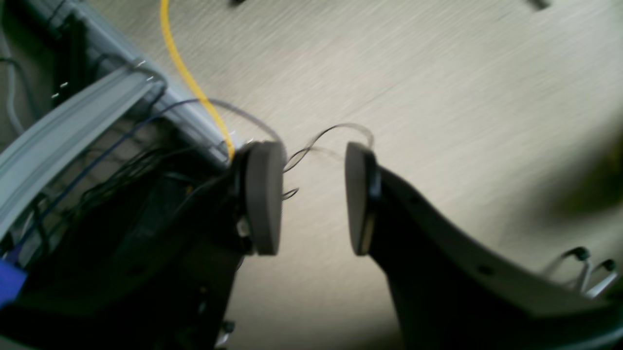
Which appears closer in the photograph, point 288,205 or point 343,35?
point 343,35

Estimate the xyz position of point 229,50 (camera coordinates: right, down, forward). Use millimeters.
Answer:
(-177, -266, 569)

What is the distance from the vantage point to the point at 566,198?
3.185 ft

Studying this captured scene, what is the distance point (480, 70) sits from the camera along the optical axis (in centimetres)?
64.9

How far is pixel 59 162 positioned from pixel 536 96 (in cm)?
100.5

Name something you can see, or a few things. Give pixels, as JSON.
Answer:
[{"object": "yellow cable", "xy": [187, 73]}]

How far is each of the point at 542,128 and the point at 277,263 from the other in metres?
1.002

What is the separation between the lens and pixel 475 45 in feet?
2.004

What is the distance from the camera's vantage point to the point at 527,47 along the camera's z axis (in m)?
0.625

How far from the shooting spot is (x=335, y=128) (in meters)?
0.709

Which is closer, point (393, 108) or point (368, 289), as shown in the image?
point (393, 108)

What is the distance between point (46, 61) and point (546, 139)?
1293mm

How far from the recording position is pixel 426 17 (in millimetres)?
564

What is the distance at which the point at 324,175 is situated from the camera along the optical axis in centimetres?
80.7

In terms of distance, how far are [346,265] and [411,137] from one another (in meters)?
0.635

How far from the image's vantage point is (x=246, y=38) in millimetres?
557

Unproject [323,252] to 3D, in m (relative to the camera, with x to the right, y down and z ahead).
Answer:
(0.046, 0.306, 1.058)
